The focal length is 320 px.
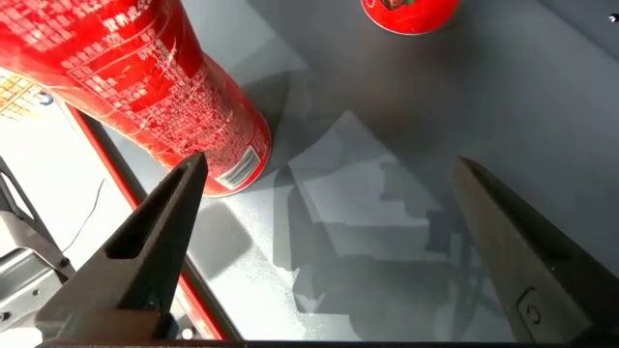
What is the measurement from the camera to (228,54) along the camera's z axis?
240 millimetres

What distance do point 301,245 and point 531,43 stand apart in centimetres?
22.1

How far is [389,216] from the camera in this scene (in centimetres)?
20.6

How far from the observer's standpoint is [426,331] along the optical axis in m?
0.187

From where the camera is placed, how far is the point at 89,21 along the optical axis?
0.268ft

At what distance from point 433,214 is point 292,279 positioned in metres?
0.100

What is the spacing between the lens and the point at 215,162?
170 mm

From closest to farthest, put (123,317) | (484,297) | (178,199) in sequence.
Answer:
(123,317), (178,199), (484,297)

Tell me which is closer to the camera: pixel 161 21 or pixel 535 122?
pixel 161 21

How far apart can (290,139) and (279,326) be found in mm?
121

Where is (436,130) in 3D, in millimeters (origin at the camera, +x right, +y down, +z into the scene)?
(90, -30, 220)

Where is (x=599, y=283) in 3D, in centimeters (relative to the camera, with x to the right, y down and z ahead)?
(6.5, 2.5, 7.0)

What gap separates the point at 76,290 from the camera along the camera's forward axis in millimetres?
67

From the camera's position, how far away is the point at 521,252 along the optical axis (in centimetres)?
8.2

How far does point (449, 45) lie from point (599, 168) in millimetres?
129

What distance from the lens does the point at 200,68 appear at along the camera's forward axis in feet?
0.411

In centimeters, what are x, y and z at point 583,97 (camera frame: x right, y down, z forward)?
(19.2, -5.3, 21.8)

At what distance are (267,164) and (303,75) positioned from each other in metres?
0.072

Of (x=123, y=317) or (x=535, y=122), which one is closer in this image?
(x=123, y=317)

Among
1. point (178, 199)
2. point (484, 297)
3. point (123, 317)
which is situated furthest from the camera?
point (484, 297)

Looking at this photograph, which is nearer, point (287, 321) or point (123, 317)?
point (123, 317)

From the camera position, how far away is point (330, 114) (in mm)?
227
